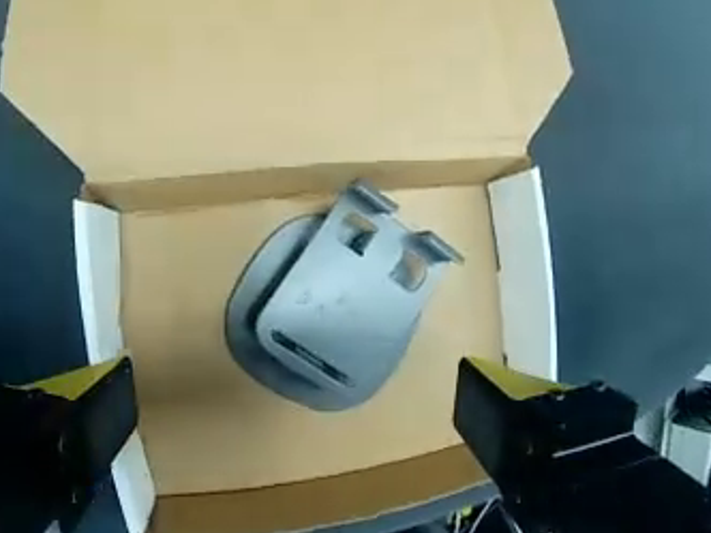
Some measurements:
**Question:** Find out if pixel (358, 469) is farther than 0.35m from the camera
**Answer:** no

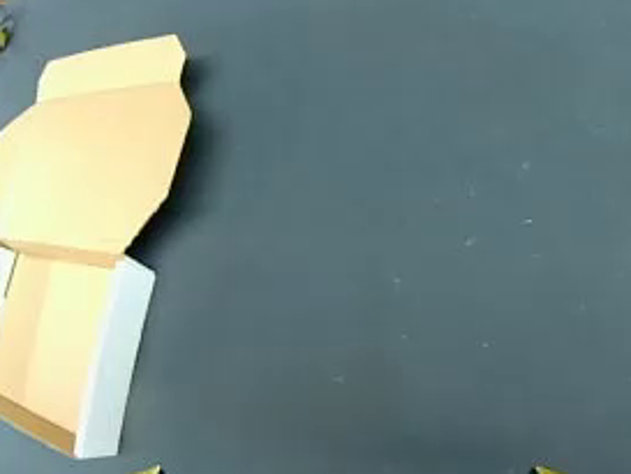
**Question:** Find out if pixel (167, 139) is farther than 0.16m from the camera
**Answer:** yes

